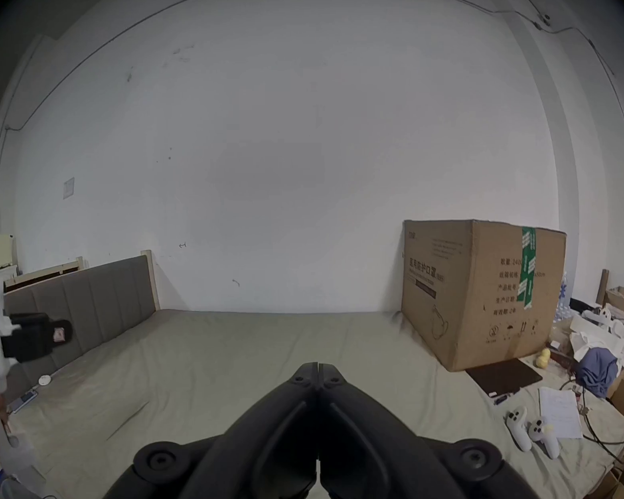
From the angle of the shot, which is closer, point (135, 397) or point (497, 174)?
point (135, 397)

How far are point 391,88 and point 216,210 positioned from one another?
47.59 inches

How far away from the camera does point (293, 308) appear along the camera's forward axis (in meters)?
1.209

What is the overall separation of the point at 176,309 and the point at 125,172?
1.023 m

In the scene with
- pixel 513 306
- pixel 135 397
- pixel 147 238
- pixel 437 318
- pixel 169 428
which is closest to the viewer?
pixel 169 428

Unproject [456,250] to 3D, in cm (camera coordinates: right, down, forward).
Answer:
(45.9, -0.6, 62.9)

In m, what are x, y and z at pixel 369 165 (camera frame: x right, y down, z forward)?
(0.296, -0.439, 1.111)

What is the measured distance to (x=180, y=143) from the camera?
1144 millimetres

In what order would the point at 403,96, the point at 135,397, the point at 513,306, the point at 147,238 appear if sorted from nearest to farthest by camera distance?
1. the point at 135,397
2. the point at 513,306
3. the point at 403,96
4. the point at 147,238

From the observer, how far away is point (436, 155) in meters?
1.075

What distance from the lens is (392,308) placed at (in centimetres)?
118.6

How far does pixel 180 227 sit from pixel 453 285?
137.6cm

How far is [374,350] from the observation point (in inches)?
30.17

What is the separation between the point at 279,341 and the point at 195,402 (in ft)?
1.419

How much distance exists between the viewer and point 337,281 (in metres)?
1.185

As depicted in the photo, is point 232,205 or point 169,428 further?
point 232,205

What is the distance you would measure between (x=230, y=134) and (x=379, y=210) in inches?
36.07

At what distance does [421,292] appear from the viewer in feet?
2.988

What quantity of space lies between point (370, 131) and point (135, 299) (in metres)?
1.583

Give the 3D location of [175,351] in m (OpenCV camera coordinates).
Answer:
(-0.548, 0.394, 0.737)

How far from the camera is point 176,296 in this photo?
4.066 feet

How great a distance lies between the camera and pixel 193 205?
118.0 centimetres

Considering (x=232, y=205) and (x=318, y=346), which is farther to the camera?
(x=232, y=205)
